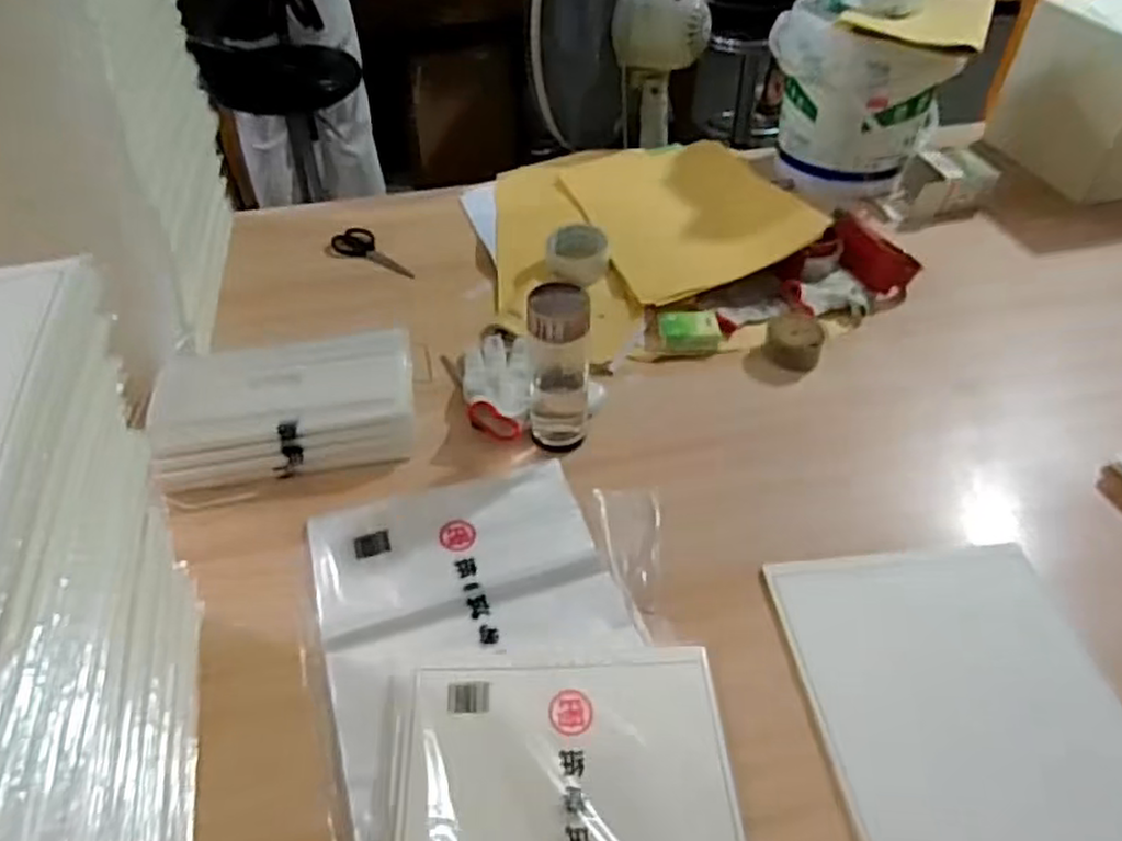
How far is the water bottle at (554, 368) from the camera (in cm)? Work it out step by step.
Edge pixels: (559, 282), (558, 453)
True size: about 18.9 cm
Apparent size = sqrt((559 - 558)^2 + (453 - 282)^2) = 171 px
Focal length: about 780 px
Depth = focal length * true size / apparent size = 780 * 18.9 / 171 = 86.2 cm
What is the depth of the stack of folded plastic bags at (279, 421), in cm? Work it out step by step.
Edge pixels: (144, 430), (413, 392)
True size: about 30.8 cm
Apparent size = sqrt((413 - 144)^2 + (430 - 392)^2) = 272 px
Depth = focal length * true size / apparent size = 780 * 30.8 / 272 = 88.3 cm
